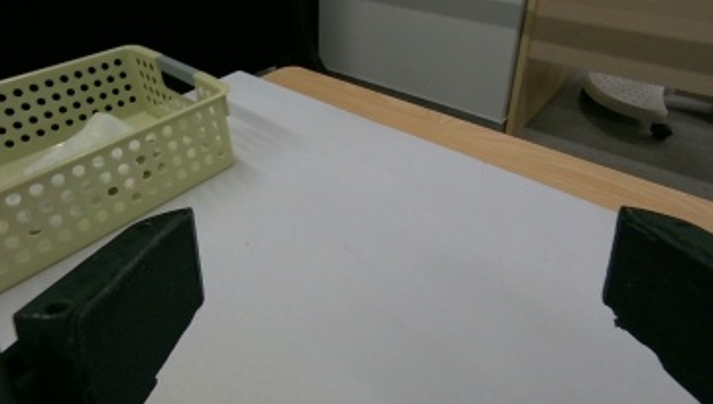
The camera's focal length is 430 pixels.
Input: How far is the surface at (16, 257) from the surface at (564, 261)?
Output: Around 40.8 centimetres
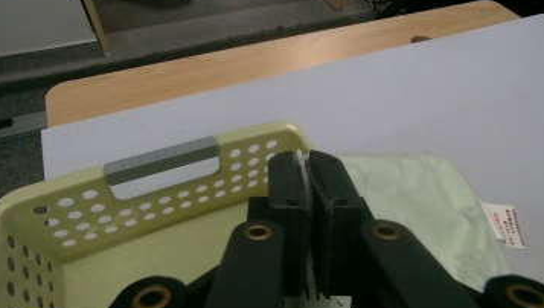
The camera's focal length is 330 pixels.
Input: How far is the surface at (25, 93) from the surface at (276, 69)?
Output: Around 115.6 centimetres
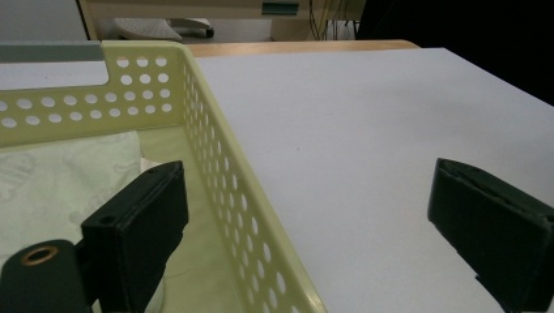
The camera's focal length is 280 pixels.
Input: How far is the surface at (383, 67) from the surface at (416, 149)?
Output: Around 22.3 centimetres
